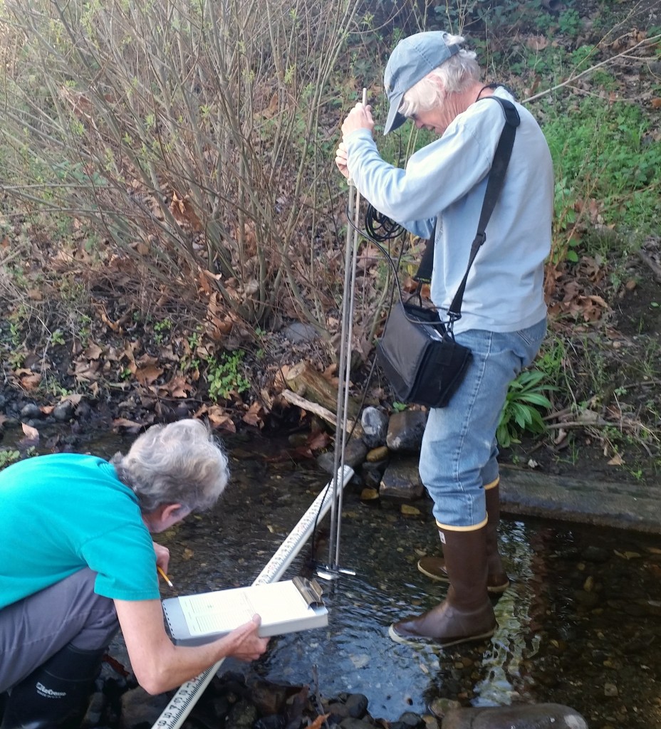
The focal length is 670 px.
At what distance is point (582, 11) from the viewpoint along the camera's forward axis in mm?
8094

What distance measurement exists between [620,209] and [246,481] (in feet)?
12.7

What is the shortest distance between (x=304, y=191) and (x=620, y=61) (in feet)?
15.8

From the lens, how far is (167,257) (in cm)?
496

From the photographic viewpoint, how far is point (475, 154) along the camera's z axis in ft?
7.04

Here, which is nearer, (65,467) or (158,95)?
(65,467)

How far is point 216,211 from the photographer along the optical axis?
4.77 meters

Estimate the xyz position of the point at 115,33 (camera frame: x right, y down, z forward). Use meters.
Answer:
(-1.40, -2.16, 4.39)

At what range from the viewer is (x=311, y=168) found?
5230 mm

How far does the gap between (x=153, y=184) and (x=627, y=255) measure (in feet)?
11.9

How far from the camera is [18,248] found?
6.13 m

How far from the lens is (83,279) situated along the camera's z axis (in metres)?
5.82

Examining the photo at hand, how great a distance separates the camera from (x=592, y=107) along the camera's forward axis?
6797 millimetres

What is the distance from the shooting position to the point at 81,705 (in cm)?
227

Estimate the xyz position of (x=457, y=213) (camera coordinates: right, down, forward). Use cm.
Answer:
(44, -52, 231)

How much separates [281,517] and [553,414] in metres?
1.89

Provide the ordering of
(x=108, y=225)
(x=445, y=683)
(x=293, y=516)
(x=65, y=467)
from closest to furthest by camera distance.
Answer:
1. (x=65, y=467)
2. (x=445, y=683)
3. (x=293, y=516)
4. (x=108, y=225)

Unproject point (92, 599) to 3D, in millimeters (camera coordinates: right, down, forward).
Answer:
(-704, 694, 1991)

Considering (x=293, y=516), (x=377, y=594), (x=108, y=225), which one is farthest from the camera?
(x=108, y=225)

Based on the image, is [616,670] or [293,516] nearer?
[616,670]

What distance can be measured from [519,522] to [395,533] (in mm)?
730

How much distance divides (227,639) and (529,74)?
7.12 meters

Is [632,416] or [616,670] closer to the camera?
[616,670]
